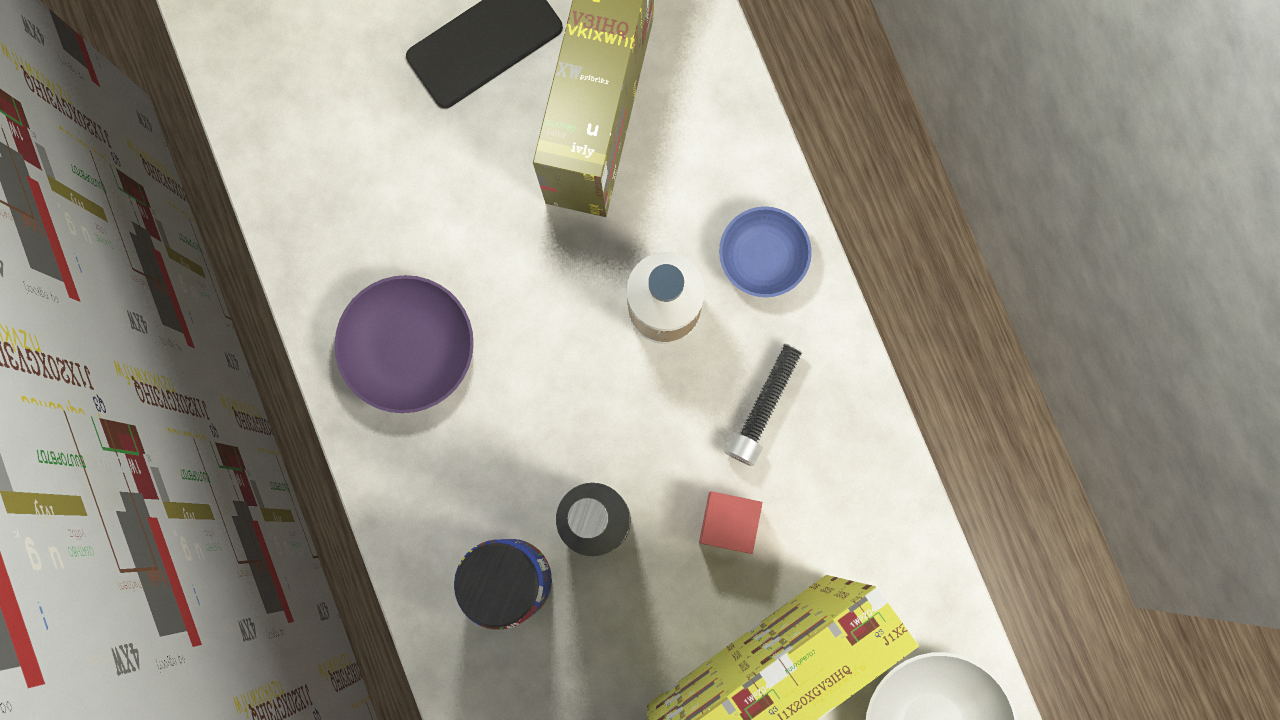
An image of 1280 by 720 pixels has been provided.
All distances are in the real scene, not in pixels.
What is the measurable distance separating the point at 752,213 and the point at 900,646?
464mm

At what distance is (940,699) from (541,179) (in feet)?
1.915

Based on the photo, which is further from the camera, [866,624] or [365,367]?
[365,367]

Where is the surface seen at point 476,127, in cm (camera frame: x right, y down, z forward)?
(-15.5, -22.0, 134.9)

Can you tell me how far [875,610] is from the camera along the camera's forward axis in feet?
3.309

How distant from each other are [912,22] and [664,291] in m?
0.905

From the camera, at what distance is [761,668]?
3.313ft

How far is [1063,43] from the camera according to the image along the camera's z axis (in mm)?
1471

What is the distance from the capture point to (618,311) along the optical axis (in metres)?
1.327

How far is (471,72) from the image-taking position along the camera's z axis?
1.347 meters

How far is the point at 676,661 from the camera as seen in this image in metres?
1.288

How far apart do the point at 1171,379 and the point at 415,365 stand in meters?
0.808

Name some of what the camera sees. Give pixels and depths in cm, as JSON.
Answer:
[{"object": "block", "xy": [730, 522], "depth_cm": 125.6}, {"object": "jar", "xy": [502, 583], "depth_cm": 116.6}]

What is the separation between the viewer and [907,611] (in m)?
1.292

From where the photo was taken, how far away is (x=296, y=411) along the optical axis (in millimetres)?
1998

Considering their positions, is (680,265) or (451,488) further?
(451,488)

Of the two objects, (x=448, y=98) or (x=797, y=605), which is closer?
(x=797, y=605)

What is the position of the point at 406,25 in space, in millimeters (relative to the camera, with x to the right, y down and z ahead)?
(-223, -319, 1362)
